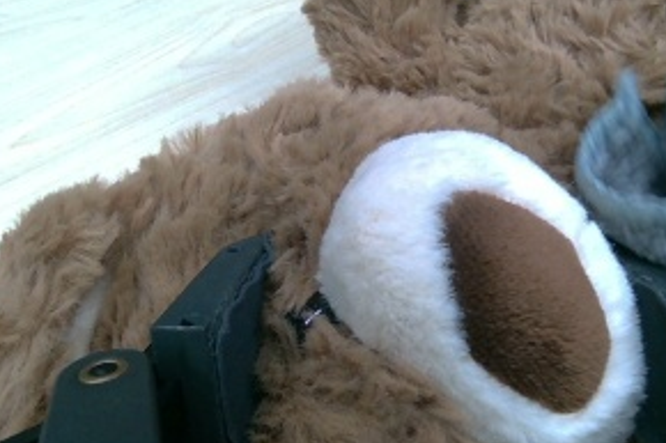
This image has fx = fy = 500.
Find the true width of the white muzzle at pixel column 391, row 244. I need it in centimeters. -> 4.0 centimeters
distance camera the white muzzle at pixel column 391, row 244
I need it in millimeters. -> 81 millimeters
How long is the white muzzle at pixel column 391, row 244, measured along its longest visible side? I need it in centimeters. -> 6.0 centimeters
